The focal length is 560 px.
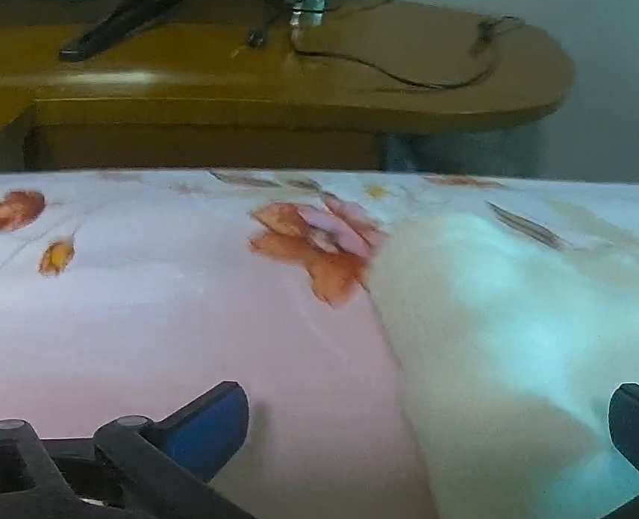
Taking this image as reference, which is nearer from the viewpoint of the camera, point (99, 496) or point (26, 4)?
point (99, 496)

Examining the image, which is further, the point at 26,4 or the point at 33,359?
the point at 26,4

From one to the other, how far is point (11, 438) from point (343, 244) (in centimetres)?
16.9

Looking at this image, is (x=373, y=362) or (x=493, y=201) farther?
(x=493, y=201)

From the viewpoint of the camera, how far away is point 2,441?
0.08m

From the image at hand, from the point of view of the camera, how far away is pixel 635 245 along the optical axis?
0.27 meters

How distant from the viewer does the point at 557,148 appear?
3.653 ft

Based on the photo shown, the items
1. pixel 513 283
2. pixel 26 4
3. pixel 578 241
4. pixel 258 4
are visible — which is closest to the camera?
pixel 513 283

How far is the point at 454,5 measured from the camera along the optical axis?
2.921 feet

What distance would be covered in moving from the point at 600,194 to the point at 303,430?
252 millimetres

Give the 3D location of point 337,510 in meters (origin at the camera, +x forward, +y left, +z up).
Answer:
(0.145, -0.003, -0.069)

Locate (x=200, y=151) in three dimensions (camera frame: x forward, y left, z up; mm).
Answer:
(545, 121, 105)

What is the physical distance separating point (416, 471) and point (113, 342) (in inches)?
4.12

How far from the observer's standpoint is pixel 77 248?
20.8 centimetres

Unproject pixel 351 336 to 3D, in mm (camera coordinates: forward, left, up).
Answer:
(196, -11, -27)

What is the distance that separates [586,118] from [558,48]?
0.916 feet

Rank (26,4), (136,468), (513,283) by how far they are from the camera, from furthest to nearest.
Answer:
(26,4) > (513,283) > (136,468)

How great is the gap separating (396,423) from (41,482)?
11.9 centimetres

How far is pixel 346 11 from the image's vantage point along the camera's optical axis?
0.76 metres

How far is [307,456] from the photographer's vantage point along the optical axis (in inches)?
6.20

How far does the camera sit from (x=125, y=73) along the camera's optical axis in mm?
523

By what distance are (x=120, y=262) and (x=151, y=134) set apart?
350 millimetres

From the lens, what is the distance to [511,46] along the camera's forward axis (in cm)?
78.6
